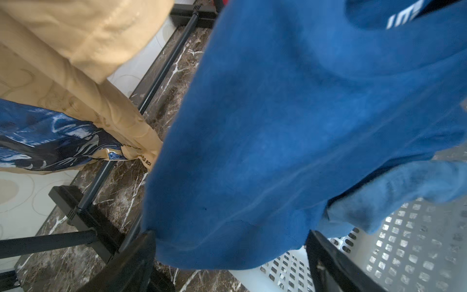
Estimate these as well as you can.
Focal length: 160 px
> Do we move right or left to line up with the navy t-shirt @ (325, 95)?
right
